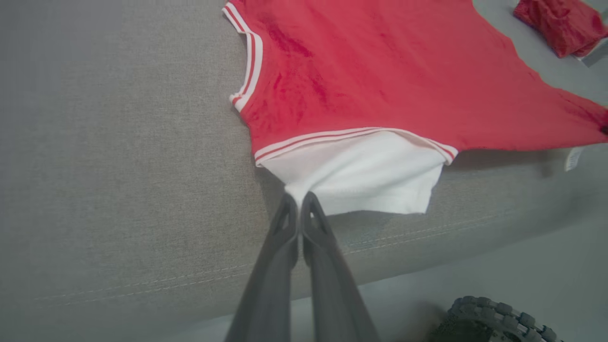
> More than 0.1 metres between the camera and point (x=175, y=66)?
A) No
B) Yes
B)
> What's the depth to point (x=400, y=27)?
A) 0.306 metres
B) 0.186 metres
A)
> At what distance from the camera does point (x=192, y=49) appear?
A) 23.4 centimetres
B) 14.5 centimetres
A)
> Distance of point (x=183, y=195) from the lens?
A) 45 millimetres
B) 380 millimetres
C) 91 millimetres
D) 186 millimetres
D)
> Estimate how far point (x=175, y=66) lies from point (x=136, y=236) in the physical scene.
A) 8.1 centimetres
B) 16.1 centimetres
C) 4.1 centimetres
B)
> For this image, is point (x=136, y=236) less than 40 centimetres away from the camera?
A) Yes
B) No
A)
